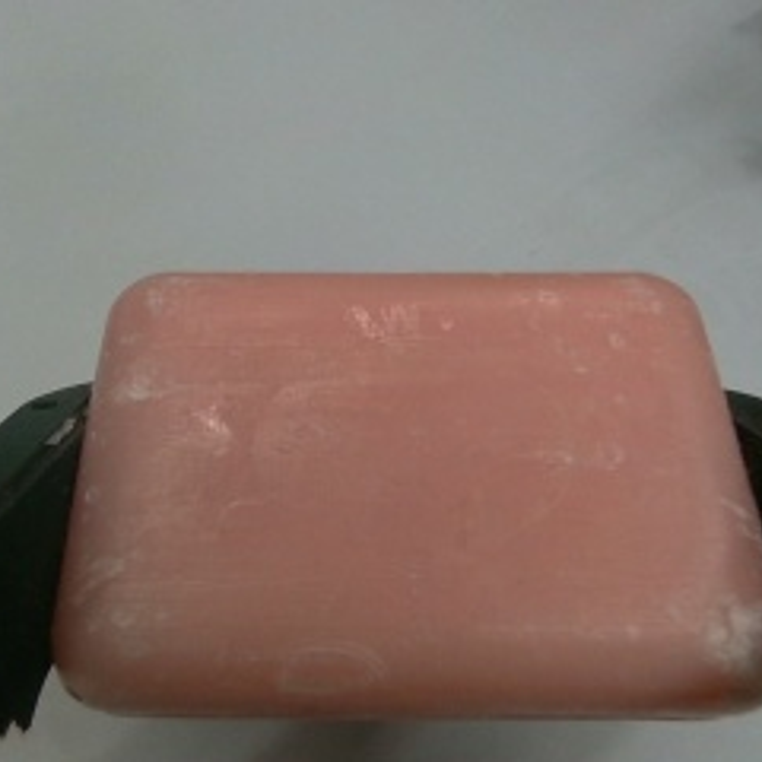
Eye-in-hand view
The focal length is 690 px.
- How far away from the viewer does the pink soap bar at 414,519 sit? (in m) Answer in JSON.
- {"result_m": 0.072}
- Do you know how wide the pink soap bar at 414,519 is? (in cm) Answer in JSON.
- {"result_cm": 4.9}
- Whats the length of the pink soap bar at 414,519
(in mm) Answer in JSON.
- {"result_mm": 73}
